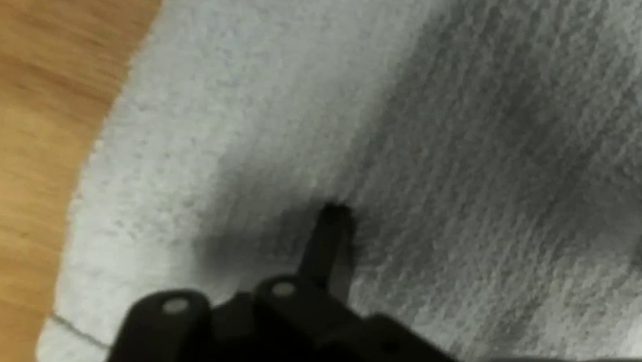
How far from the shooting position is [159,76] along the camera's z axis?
0.143 meters

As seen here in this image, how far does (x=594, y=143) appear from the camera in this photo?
142mm

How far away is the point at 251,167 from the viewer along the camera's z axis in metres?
0.148

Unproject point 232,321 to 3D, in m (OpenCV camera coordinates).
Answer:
(-0.016, 0.026, 0.117)

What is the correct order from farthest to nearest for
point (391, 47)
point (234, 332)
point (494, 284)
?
point (494, 284) > point (391, 47) > point (234, 332)

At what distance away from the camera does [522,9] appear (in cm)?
13.2

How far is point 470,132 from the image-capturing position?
0.144 meters

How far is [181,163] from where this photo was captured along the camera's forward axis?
14.8 cm

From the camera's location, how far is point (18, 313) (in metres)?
0.174

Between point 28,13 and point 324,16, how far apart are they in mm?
65

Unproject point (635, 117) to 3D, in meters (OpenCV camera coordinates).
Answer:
(0.077, -0.015, 0.138)

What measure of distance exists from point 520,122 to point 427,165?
0.026m

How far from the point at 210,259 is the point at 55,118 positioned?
5.0 centimetres

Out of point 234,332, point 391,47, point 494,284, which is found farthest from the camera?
point 494,284

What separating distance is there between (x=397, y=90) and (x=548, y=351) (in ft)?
0.291

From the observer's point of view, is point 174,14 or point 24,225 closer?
point 174,14

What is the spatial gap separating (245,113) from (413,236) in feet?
0.171

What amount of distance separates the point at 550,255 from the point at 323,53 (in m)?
0.080

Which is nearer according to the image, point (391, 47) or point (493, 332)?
point (391, 47)

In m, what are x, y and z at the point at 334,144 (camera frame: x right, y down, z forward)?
(0.004, -0.009, 0.147)

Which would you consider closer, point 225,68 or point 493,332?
point 225,68

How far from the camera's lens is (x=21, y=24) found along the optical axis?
0.141 m

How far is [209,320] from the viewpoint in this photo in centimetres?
11.1
